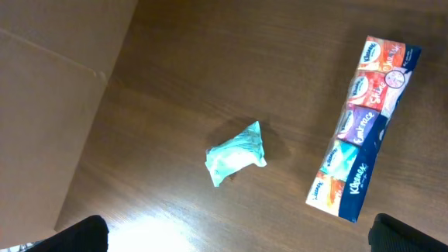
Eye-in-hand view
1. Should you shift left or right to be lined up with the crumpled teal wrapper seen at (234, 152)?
left
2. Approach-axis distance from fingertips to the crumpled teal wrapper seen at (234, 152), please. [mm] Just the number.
305
